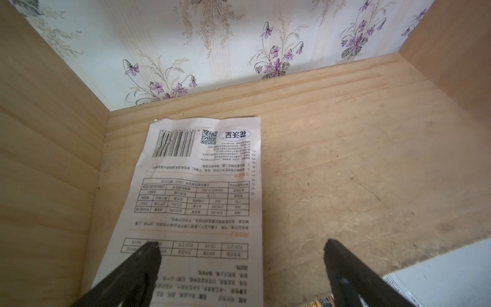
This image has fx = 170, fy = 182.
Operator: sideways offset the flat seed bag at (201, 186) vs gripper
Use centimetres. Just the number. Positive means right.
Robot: -3.4
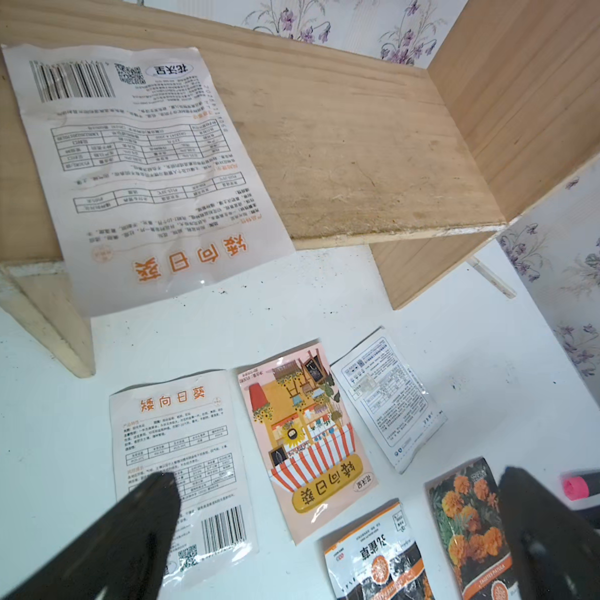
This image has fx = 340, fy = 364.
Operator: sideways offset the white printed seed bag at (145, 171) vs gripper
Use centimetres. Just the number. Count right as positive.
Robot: -11.3
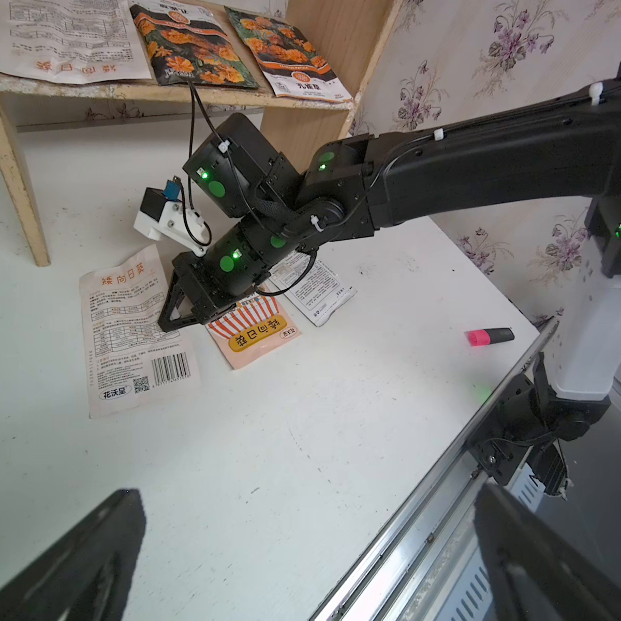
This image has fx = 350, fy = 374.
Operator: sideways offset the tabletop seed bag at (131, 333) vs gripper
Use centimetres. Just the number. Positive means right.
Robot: -21.3
